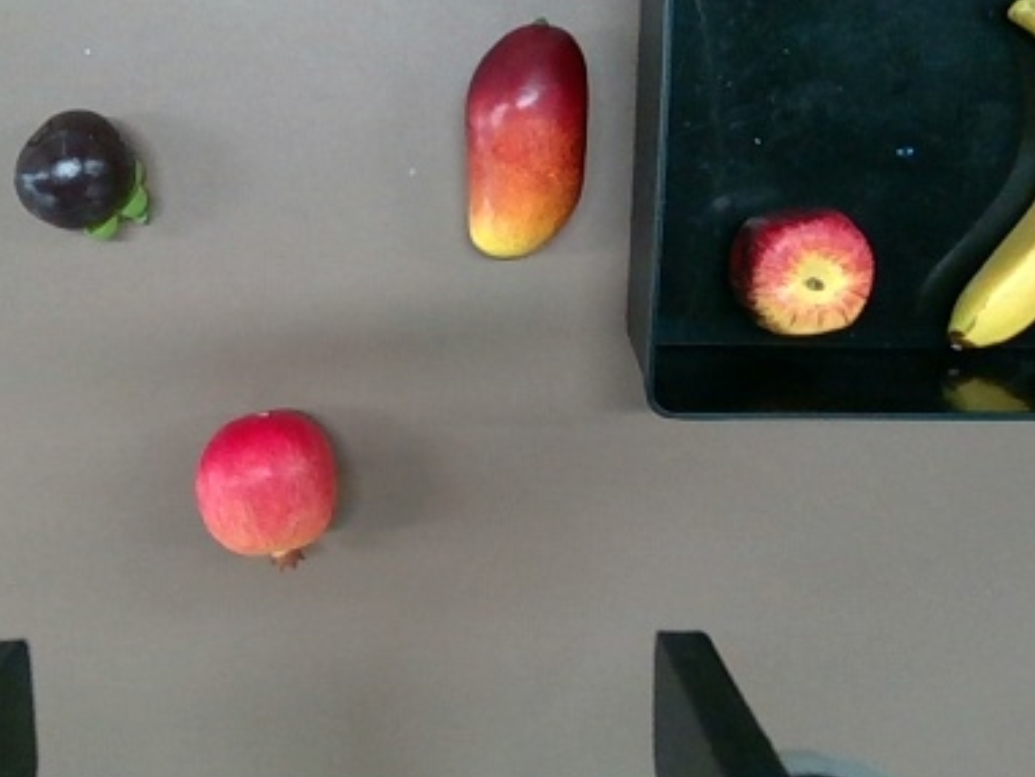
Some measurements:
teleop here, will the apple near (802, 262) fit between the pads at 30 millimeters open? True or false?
False.
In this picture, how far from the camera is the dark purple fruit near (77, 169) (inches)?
21.0
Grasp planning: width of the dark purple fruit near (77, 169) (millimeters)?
61
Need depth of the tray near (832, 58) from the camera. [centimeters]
57.3
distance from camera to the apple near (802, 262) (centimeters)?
52.9
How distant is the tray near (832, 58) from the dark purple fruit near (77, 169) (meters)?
0.406
